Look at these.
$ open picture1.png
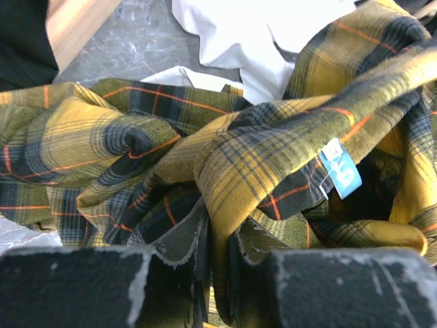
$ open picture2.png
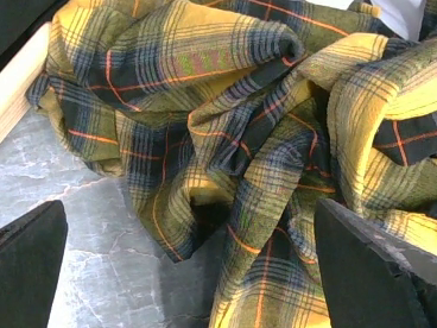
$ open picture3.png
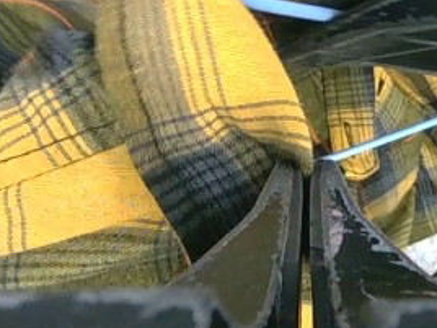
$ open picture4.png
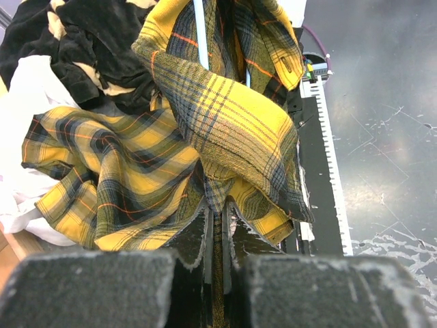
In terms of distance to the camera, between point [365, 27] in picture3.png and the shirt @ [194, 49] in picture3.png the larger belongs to point [365, 27] in picture3.png.
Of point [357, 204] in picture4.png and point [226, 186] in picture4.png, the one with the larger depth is point [357, 204] in picture4.png.
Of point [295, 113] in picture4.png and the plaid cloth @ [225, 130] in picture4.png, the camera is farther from point [295, 113] in picture4.png.
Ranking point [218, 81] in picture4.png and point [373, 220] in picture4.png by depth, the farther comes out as point [373, 220] in picture4.png.
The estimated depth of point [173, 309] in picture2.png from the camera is 0.354 meters.
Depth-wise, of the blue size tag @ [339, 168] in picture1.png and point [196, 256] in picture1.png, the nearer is point [196, 256] in picture1.png.
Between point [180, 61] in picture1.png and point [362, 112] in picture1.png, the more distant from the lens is point [180, 61] in picture1.png.
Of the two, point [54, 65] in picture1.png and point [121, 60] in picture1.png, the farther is point [121, 60] in picture1.png.
